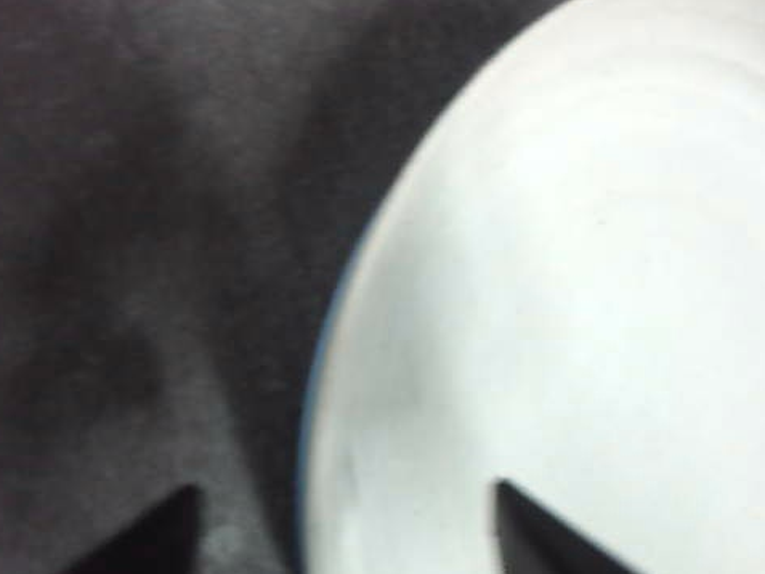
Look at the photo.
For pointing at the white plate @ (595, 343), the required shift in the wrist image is up.
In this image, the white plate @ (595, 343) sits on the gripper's right.
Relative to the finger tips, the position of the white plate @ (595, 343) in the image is higher.
